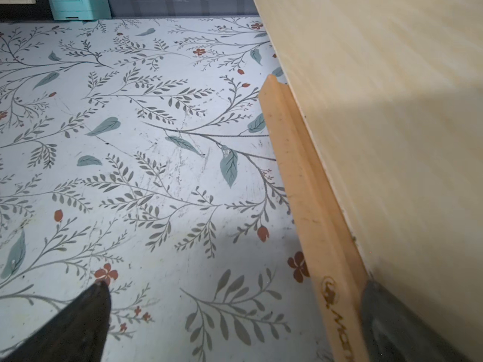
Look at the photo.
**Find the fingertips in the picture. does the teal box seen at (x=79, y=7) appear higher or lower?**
higher

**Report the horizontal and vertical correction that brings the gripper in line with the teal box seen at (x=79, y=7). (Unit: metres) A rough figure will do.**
left 0.23, then up 0.10

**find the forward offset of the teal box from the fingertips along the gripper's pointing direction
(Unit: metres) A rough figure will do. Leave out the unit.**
0.34

